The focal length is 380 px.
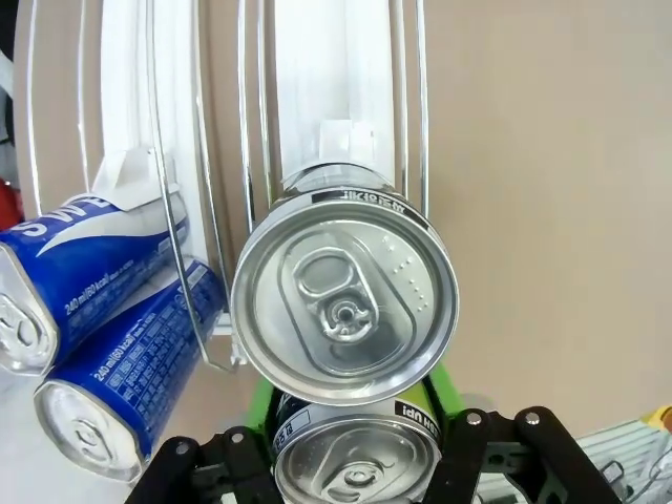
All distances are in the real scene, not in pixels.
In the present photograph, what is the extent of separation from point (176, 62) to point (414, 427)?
0.222 meters

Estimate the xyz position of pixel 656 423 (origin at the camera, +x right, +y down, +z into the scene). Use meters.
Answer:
(0.515, 0.249, 0.435)

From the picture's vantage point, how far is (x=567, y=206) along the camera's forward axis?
0.228 meters

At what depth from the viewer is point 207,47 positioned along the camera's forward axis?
18.6 cm

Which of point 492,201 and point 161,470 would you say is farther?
point 492,201

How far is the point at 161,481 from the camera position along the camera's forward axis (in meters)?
0.081

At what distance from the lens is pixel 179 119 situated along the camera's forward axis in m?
0.197

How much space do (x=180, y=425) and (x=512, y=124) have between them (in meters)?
0.341

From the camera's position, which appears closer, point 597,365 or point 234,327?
point 234,327

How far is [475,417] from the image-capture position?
9.9cm

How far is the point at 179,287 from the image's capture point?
188 millimetres

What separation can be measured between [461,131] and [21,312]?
23.3 centimetres

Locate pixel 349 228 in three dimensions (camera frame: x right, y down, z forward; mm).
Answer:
(1, -9, 82)

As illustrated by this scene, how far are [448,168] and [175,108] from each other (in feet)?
0.550

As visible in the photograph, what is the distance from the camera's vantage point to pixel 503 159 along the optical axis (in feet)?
0.710

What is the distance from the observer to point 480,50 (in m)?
0.192

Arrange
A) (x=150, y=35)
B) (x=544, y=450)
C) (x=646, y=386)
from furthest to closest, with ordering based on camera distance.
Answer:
(x=646, y=386), (x=150, y=35), (x=544, y=450)

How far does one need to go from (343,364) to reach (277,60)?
0.175 metres

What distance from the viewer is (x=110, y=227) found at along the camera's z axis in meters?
0.138

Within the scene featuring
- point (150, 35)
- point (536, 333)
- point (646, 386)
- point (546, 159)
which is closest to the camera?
point (150, 35)

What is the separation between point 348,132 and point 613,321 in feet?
0.861

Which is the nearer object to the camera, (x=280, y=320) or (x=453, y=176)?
(x=280, y=320)

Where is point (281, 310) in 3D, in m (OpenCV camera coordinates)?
(-0.014, 0.009, 0.087)
